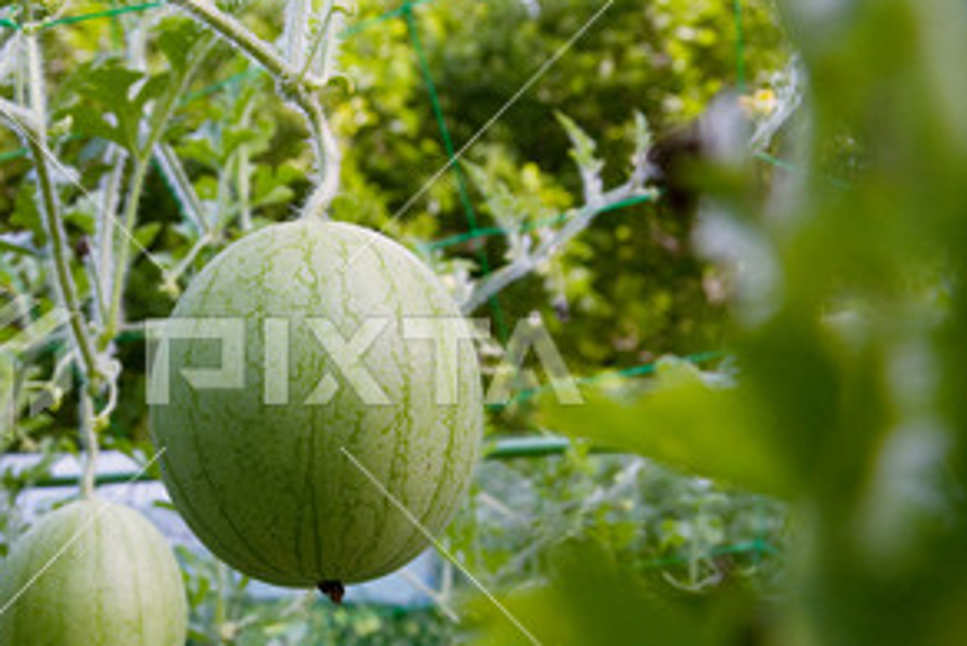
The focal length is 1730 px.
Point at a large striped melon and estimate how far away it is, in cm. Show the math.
Pixel: (316, 409)
Endpoints: (316, 223), (316, 584)
Size in the image = 584 - 223 = 361 px
Physical size ≈ 16.0 cm
Depth = focal length * physical size / size in the image = 1730 * 16.0 / 361 = 76.7 cm
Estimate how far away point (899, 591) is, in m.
0.32
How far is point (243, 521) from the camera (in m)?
0.77
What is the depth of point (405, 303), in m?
0.78
